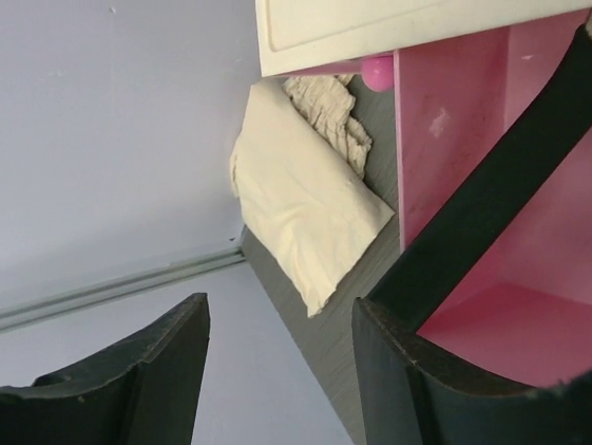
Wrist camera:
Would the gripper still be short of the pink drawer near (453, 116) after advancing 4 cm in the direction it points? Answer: yep
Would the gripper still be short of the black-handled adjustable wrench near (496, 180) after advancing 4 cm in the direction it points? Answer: nope
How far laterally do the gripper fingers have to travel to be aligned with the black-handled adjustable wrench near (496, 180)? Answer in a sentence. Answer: I need to move sideways to line up with the black-handled adjustable wrench near (496, 180), and the move is 7.6 cm to the right.
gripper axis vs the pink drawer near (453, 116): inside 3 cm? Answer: nope
